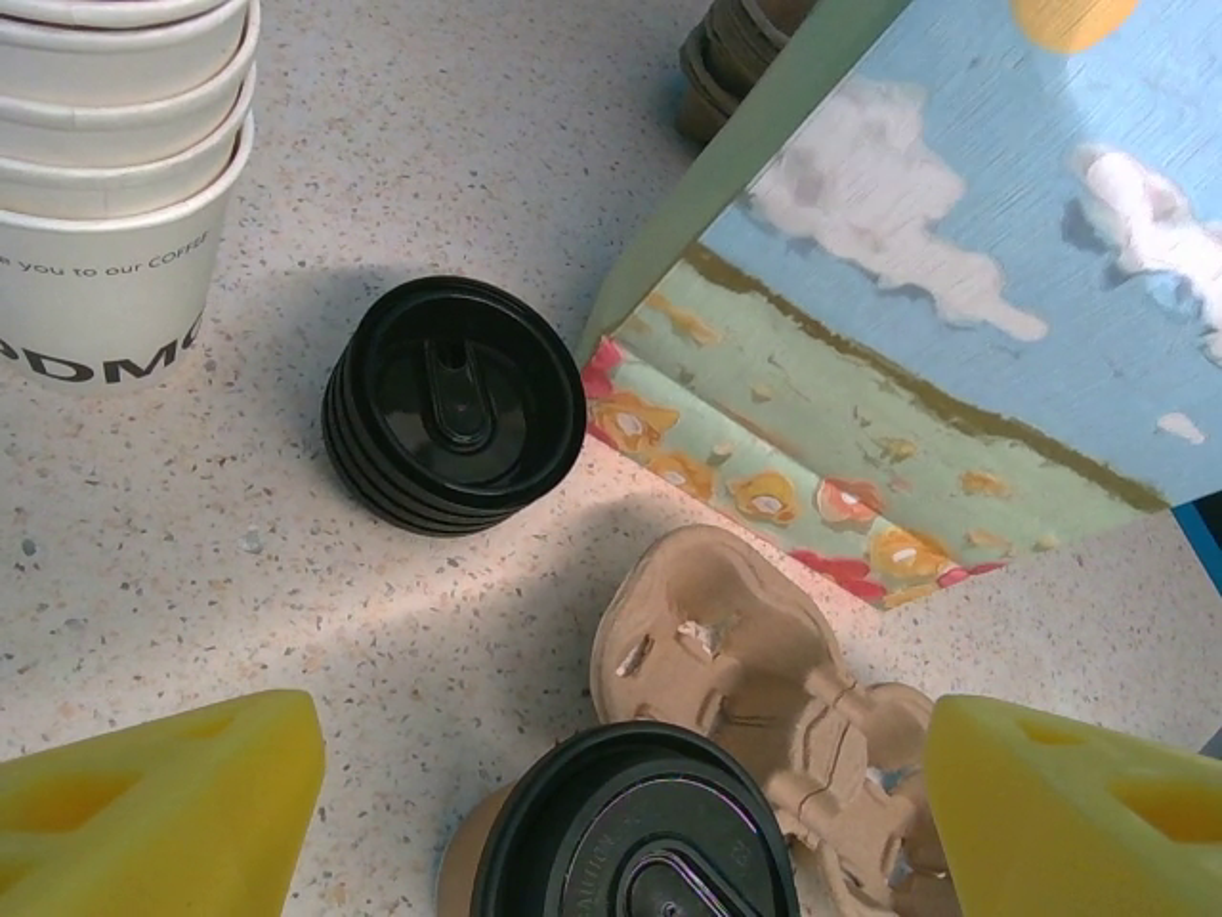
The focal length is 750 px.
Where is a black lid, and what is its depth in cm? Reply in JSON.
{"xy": [638, 820], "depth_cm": 18.0}
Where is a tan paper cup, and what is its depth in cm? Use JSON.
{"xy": [104, 297], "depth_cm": 19.9}
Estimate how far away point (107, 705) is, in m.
0.223
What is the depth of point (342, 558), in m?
0.274
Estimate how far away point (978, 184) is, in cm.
19.8
